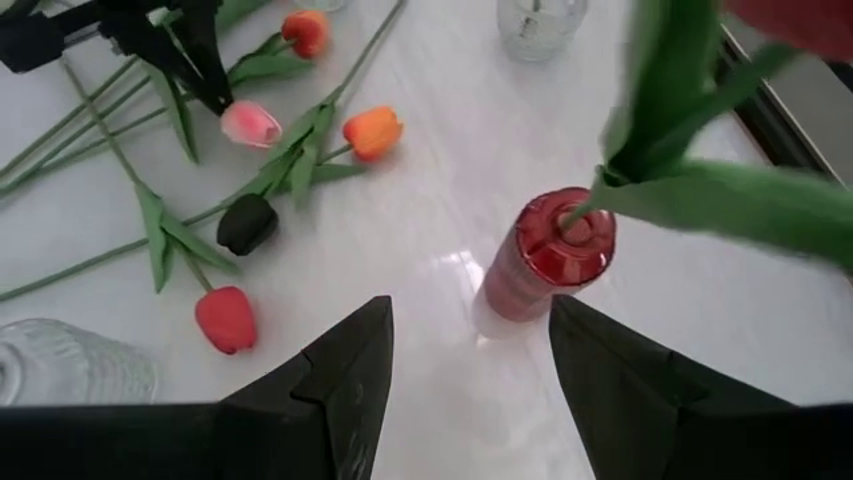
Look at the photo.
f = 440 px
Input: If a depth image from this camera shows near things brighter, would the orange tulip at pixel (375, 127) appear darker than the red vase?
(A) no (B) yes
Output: B
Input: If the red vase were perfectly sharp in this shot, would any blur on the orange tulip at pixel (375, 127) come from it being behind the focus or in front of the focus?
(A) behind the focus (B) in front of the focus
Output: A
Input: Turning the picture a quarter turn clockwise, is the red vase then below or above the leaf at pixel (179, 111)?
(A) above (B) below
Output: B
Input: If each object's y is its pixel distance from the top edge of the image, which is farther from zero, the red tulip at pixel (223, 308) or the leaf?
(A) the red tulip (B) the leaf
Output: A
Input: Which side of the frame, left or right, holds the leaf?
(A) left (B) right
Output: A
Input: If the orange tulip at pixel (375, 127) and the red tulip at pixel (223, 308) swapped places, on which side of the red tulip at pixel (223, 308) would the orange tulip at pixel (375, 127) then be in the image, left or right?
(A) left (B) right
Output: A
